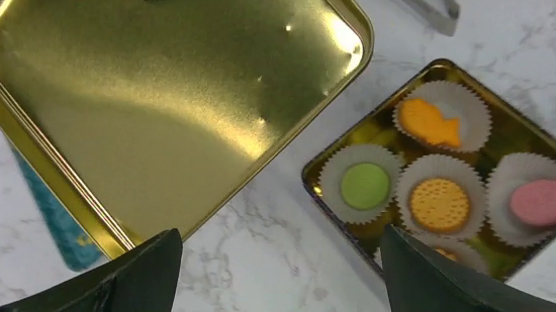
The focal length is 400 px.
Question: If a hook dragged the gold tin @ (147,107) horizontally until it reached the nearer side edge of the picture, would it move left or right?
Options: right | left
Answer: left

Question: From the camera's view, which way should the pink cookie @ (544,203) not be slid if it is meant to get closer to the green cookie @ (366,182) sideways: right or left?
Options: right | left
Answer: right

